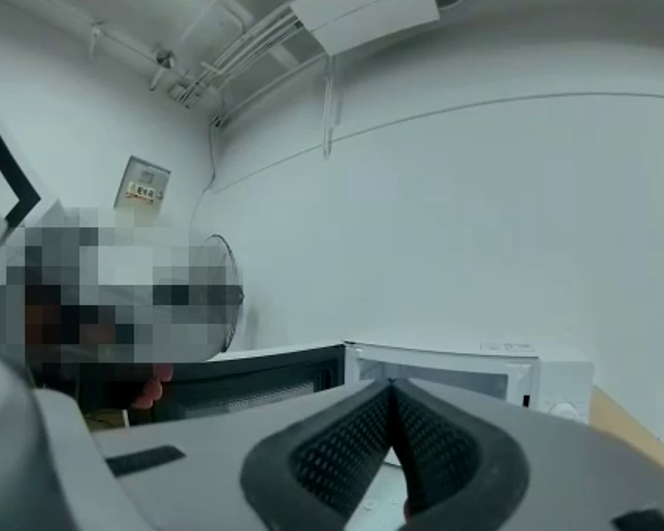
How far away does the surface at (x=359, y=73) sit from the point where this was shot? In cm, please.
141.8 cm
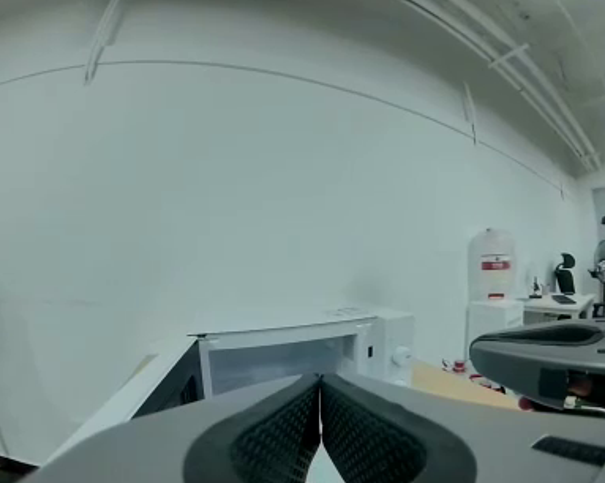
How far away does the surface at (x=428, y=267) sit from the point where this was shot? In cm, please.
127.9 cm
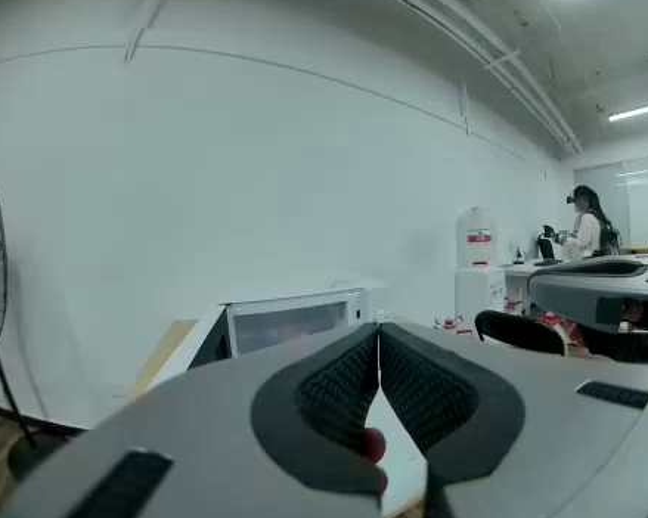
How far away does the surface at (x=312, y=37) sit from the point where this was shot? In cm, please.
99.3 cm
